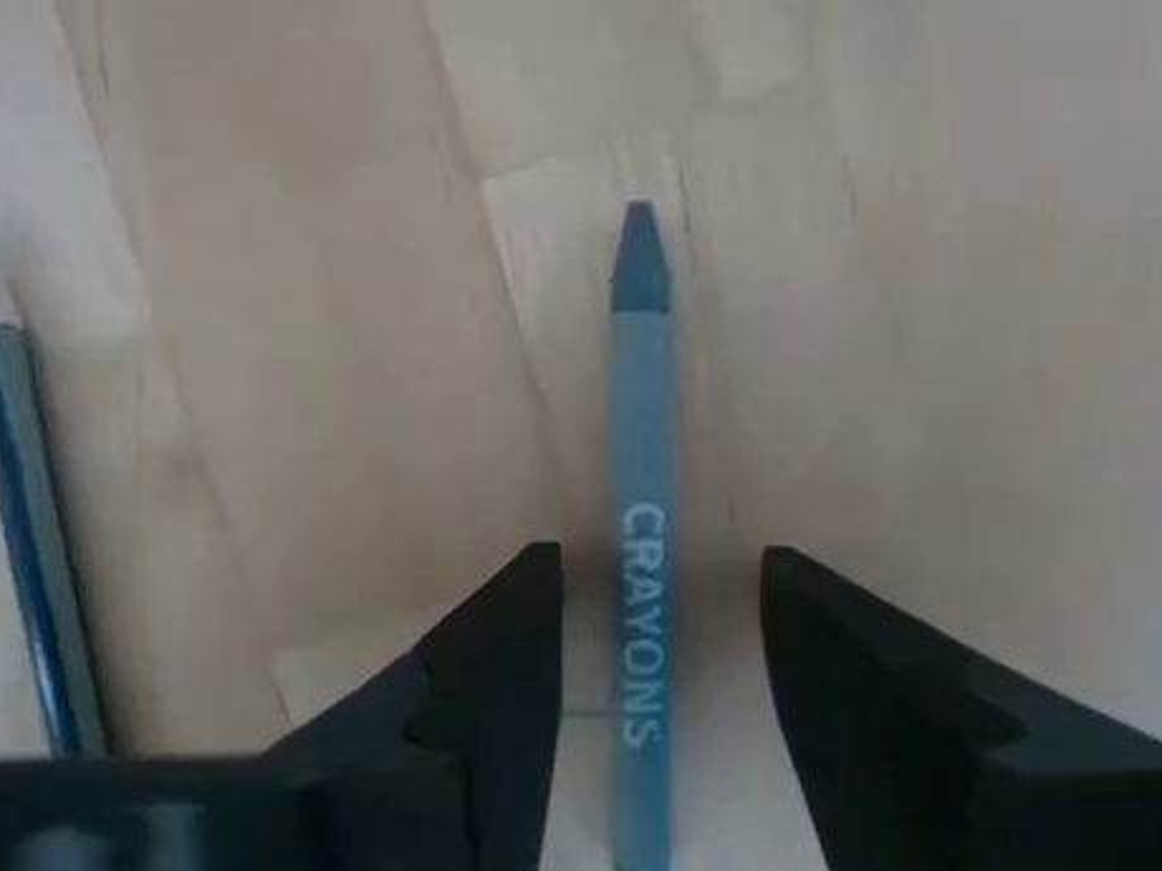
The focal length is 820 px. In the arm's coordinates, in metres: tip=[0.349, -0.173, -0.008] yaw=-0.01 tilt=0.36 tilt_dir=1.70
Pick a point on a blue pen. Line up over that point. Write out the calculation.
Blue pen: pixel (642, 331)
Where the gripper would land: (671, 577)
Offset right in the picture ≈ -0.004 m
Offset up in the picture ≈ 0.035 m
Picture right, in the arm's axes = (cos(yaw), sin(yaw)) = (cos(-0.01), sin(-0.01)) = (1.000, -0.010)
Picture up, in the arm's axes = (-sin(yaw), cos(yaw)) = (0.010, 1.000)
Move = offset right × picture right + offset up × picture up = -0.004 × (1.000, -0.010) + 0.035 × (0.010, 1.000) = (-0.004, 0.035) m
Goal = tip + move = (0.349, -0.173) + (-0.004, 0.035) = (0.345, -0.138) m
Distance to move = √((-0.004)² + 0.035²) = 0.035 m
Lined up to begin with (within 0.02 m)? 0.035 ≥ 0.02, so no
